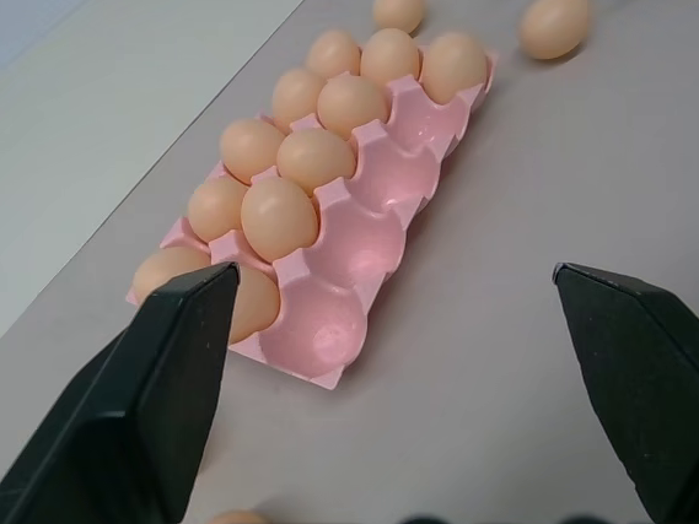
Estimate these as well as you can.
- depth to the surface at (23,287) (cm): 34
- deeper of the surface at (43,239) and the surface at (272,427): surface at (43,239)
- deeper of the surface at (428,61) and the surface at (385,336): surface at (428,61)
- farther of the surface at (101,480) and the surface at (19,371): surface at (19,371)
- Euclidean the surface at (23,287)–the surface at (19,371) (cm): 7
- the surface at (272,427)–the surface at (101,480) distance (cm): 17
